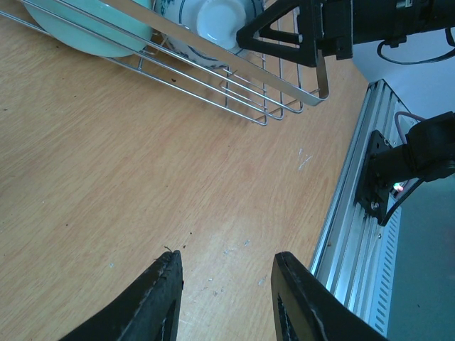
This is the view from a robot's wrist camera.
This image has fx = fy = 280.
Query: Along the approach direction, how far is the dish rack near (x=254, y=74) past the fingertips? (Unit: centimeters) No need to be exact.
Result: 20 cm
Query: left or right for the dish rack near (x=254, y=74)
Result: Right
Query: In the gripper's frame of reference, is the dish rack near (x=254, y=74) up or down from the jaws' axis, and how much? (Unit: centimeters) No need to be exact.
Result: 4 cm up
